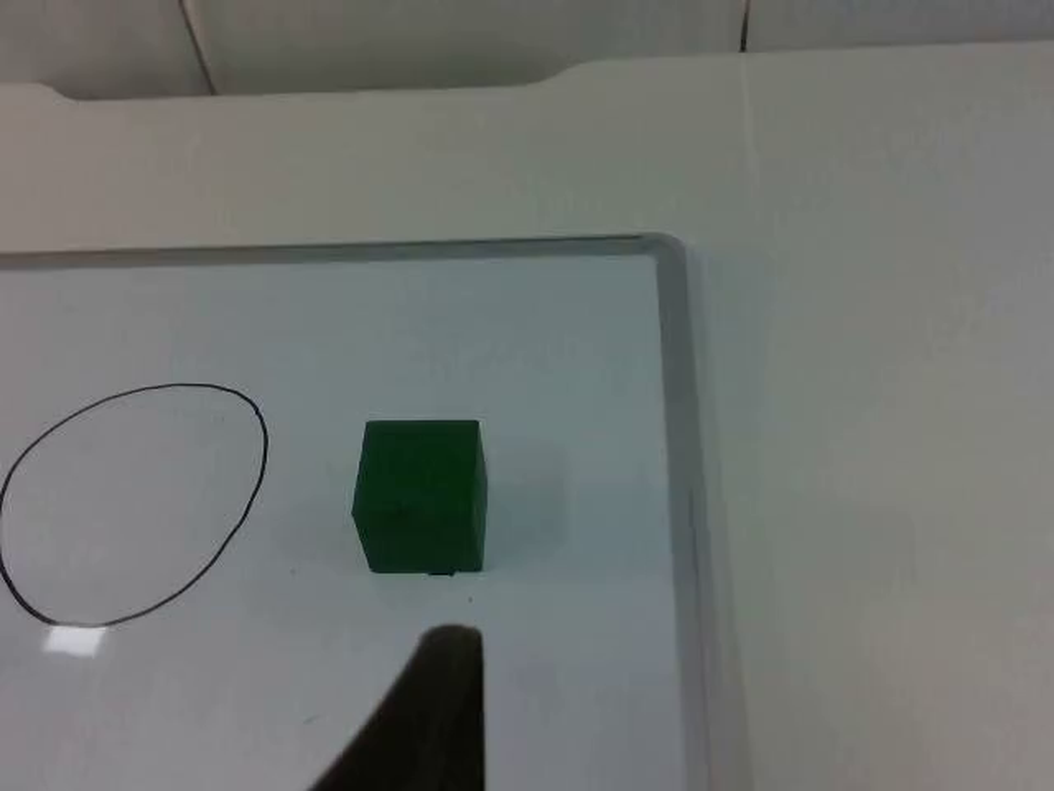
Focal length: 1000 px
where is the drawn circle relative to the camera? answer as x, y, z in metres, using x right, y down, z forward. Answer: (-0.176, -0.013, 0.523)
